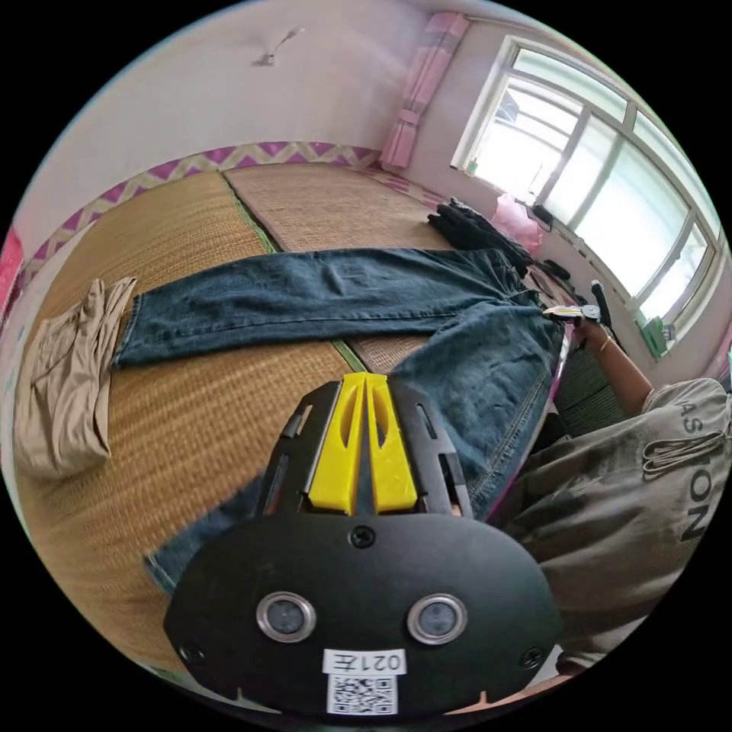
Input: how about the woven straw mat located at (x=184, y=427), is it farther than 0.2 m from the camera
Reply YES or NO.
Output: YES
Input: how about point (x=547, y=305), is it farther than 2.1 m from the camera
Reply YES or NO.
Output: NO
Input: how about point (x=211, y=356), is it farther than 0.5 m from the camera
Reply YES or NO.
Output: NO
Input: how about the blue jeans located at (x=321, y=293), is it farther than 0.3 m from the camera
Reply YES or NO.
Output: YES
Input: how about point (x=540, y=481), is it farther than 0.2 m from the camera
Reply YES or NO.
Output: YES
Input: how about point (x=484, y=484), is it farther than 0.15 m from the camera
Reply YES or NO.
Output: YES
